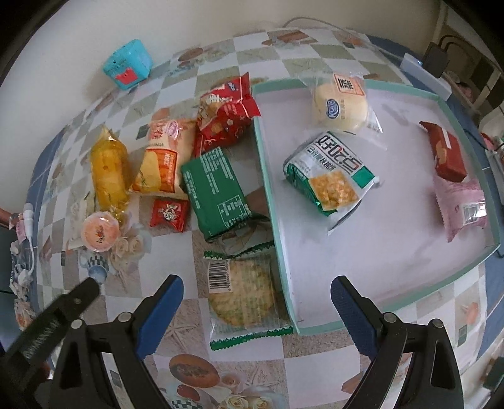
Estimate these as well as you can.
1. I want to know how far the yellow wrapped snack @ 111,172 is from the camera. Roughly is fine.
It's 6 in away.
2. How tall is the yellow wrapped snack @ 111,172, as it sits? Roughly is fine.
Its top is 2 in up.
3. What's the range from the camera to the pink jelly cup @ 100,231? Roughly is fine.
Close to 6 in.
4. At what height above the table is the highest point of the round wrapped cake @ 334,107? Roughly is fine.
Its top is 2 in up.
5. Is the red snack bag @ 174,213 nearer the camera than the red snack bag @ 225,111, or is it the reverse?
The red snack bag @ 225,111 is nearer.
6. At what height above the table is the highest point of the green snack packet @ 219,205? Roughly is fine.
It reaches 1 in.
